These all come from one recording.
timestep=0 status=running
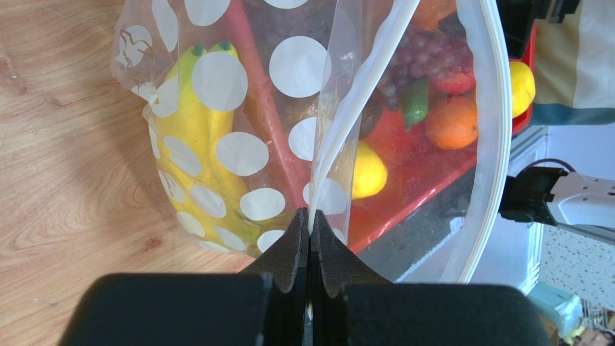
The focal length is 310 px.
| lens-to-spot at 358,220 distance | 36.0 centimeters. |
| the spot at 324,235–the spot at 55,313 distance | 29.3 centimeters. |
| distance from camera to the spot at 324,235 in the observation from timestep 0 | 10.8 centimeters. |
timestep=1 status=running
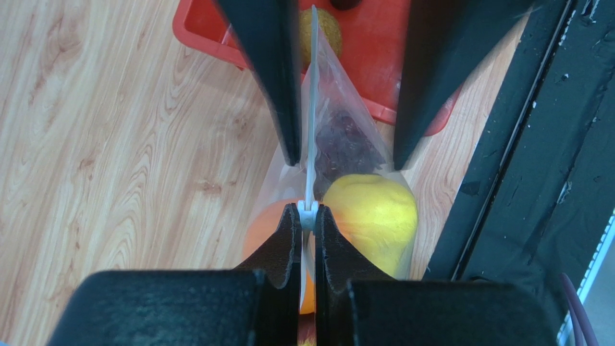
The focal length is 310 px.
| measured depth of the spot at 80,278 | 42.7 centimeters. |
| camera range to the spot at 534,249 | 34.9 centimeters. |
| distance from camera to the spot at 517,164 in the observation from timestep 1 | 35.2 centimeters. |
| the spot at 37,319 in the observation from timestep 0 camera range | 26.1 centimeters. |
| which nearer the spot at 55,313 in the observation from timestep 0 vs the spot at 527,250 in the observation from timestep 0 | The spot at 55,313 in the observation from timestep 0. |
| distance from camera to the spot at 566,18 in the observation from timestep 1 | 34.6 centimeters. |
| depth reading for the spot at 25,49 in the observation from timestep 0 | 21.6 centimeters. |
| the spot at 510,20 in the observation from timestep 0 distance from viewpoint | 25.0 centimeters. |
